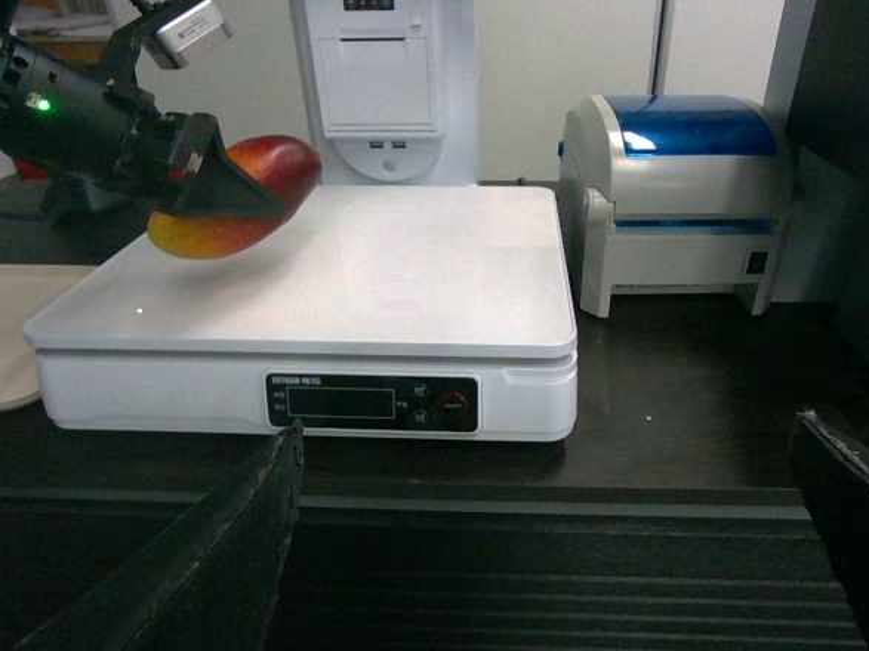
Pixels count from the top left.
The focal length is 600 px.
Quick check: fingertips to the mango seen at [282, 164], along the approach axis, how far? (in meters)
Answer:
That'd be 0.313 meters.
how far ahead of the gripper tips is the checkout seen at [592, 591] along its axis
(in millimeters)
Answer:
Roughly 189 millimeters ahead of the tips.
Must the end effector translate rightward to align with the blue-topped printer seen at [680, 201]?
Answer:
Yes.
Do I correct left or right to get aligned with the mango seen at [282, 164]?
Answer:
Pretty sure it's left.
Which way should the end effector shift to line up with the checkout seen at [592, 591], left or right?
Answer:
Right, no doubt.
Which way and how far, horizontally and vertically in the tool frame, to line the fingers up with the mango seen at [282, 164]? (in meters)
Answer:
Move 0.150 meters left and 0.044 meters down.
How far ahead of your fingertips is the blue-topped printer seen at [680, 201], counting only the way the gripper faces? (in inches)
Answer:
15.5 inches from the fingertips.
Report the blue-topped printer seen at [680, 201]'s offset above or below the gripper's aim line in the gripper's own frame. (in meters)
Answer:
Move 0.097 meters down.
